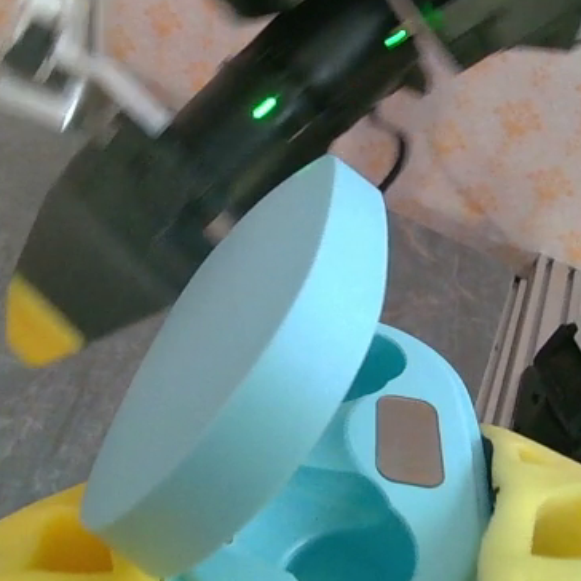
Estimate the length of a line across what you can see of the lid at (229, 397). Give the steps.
Real size ≈ 4.8 cm
Edge pixels: (125, 554), (371, 185)
Apparent size = √((371 - 125)² + (554 - 185)²) = 443 px
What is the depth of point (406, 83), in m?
0.27
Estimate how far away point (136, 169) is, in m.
0.22
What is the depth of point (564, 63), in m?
0.70
